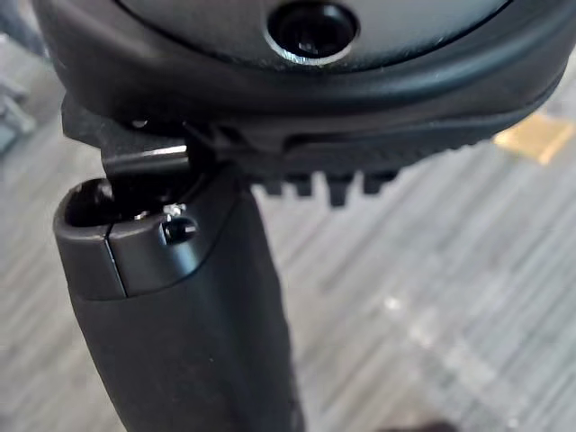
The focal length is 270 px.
point (490,387) camera range: 49.7 cm
point (488,362) distance from viewpoint: 50.9 cm
range point (488,362) to point (175,167): 66.1 cm
distance from camera to point (417,391): 54.2 cm
camera-to-point (219,76) distance: 4.2 cm
